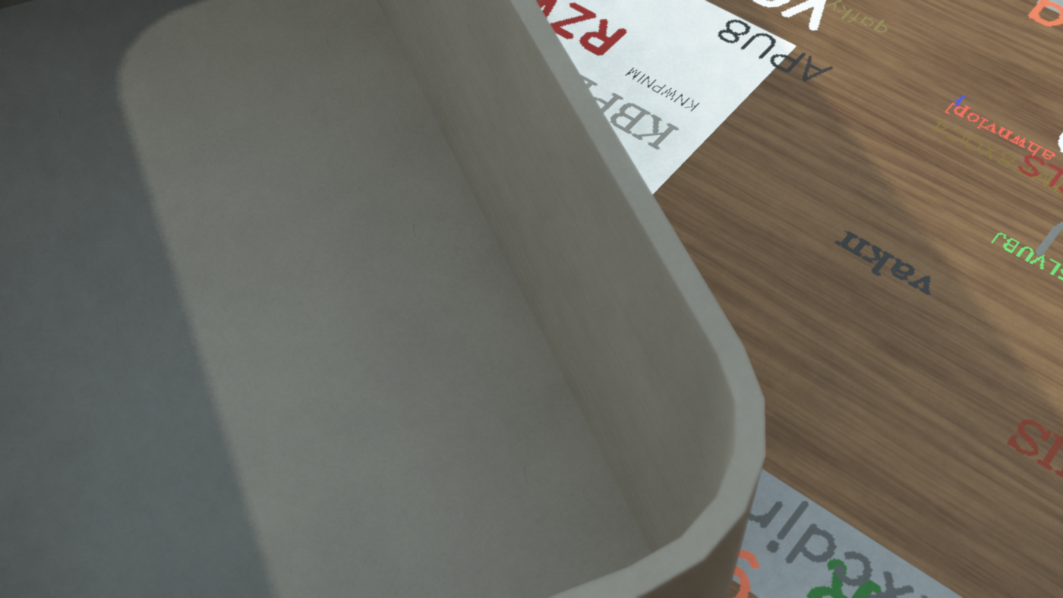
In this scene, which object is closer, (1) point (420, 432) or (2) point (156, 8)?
(1) point (420, 432)

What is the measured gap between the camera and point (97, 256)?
1.062 feet

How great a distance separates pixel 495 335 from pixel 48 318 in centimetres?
10.3

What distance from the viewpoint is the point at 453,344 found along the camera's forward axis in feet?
1.011

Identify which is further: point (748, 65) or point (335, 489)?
point (748, 65)

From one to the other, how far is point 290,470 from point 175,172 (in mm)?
93

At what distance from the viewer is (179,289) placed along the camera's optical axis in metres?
0.318

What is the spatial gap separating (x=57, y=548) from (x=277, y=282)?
7.8 cm

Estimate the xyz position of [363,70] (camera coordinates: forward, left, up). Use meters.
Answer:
(0.361, 0.045, 0.061)

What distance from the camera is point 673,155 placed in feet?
1.135

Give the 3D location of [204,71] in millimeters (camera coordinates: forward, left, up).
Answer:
(361, 87, 61)

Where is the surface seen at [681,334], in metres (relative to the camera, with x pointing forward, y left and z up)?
(0.215, -0.024, -0.006)

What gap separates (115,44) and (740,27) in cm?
17.1

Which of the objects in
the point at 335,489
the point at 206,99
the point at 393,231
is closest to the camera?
the point at 335,489

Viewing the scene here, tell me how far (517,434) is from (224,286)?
0.263ft

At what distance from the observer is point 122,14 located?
374mm

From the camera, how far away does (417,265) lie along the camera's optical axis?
322 millimetres

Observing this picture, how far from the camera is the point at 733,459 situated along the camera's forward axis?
191mm

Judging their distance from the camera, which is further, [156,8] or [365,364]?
[156,8]

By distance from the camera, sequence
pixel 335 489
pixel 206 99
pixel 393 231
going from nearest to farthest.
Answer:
pixel 335 489 < pixel 393 231 < pixel 206 99

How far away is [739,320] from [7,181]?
0.603 ft

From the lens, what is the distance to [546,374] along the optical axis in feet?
0.995

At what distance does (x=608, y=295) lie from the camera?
24.8 cm
